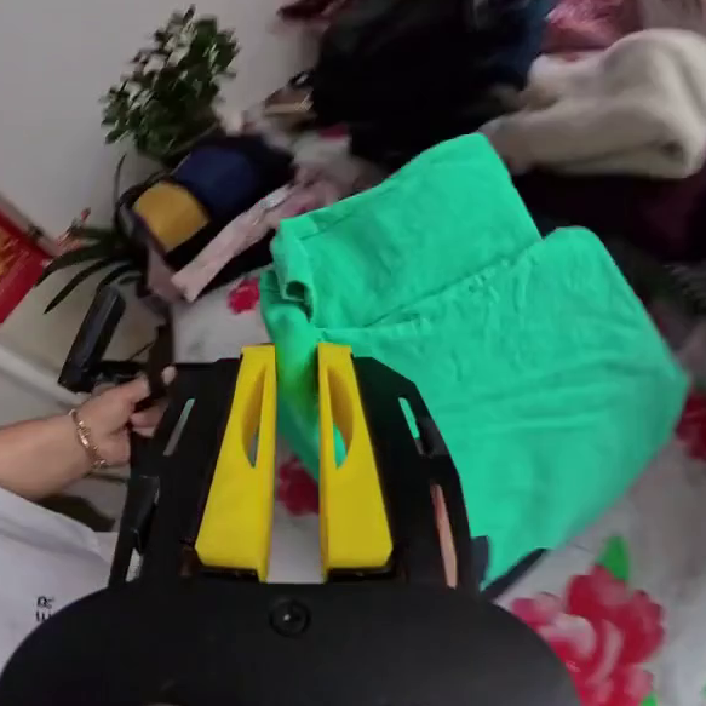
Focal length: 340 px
1. Which is nearer to the camera, would you say: the plant near (168,84) or point (218,505)?
A. the plant near (168,84) B. point (218,505)
B.
2. How much farther from the viewer is point (16,299) than point (210,248)?
A. 188.4 cm B. 94.7 cm C. 47.6 cm
C.
3. Point (256,141) further away than point (184,101)?
A. Yes B. No
B.
4. Depth reading at point (512,108)?
A. 35.5 cm B. 60.6 cm C. 20.9 cm D. 12.2 cm
A.
5. Can you tell how far point (390,477) is from the camera?
A. 2.7 cm B. 4.5 cm C. 1.6 cm D. 7.5 cm
D.
